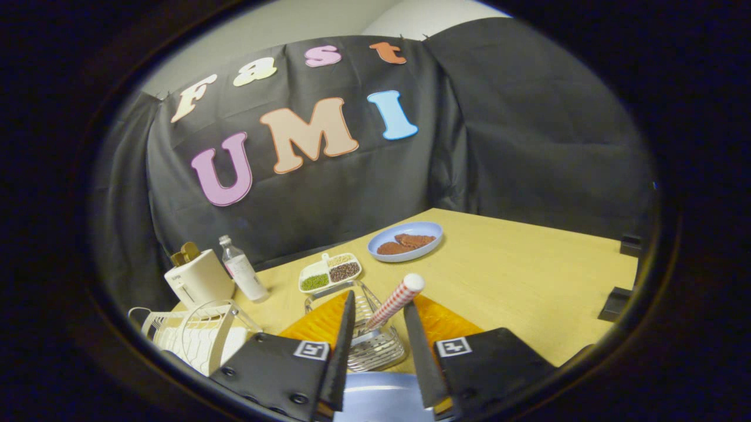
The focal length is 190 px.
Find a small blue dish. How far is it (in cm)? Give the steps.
Pixel: (423, 227)
Edge pixels: (369, 251), (442, 233)
Span in the image = √((442 − 369)² + (251 − 233)²) = 75 px
True span ≈ 20.3 cm
Depth = focal length × true span ÷ span in the image = 190 × 20.3 ÷ 75 = 51.4 cm
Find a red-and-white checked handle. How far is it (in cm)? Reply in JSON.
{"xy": [410, 286], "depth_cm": 9.8}
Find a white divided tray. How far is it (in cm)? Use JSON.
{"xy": [327, 265], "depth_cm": 48.6}
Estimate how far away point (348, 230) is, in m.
0.83
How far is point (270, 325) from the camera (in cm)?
28.0
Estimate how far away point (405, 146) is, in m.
0.81
